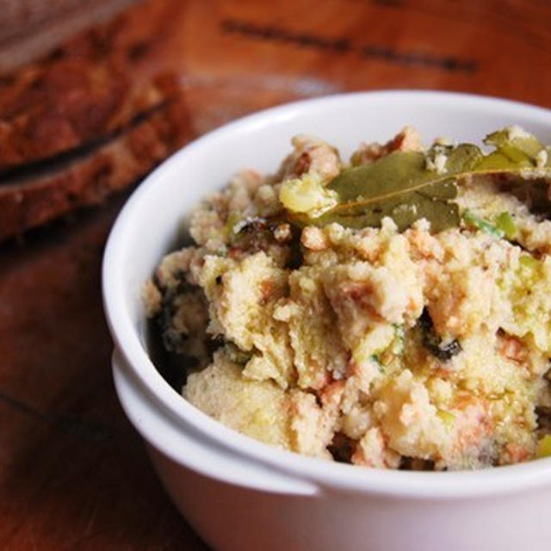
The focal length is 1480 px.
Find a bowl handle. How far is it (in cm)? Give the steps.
Position in the image: (196, 441)
Edge pixels: (115, 387), (313, 494)
Size in pixels = √((313 - 115)² + (494 - 387)²) = 225 px
True size ≈ 4.4 cm
Depth = focal length · true size / size in pixels = 1480 · 4.4 / 225 = 28.9 cm
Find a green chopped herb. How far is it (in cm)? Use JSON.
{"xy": [481, 224], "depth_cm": 31.2}
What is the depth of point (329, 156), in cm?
33.7
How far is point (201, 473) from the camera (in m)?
0.289
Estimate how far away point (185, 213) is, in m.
0.366
